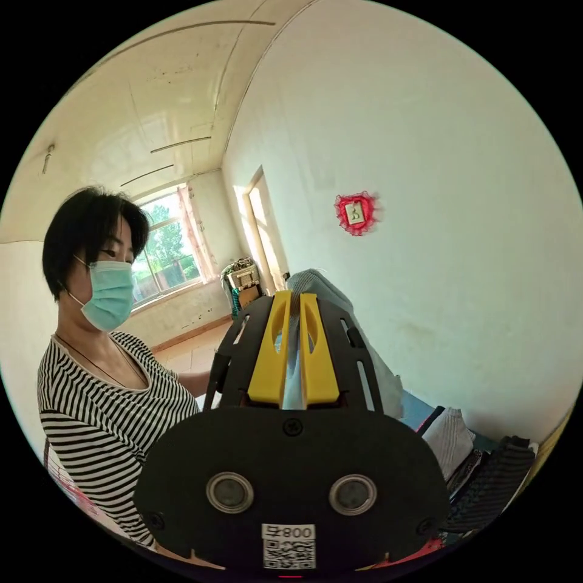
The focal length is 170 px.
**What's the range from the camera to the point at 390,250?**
It's roughly 0.80 meters from the lens.

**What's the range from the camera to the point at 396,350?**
It's roughly 1.02 meters from the lens.

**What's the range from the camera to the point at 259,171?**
It's roughly 1.86 meters from the lens.

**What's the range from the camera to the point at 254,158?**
It's roughly 1.74 meters from the lens.

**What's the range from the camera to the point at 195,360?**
It's roughly 3.29 meters from the lens.

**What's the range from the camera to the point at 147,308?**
It's roughly 3.42 meters from the lens.

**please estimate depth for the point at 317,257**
It's roughly 1.48 meters from the lens.

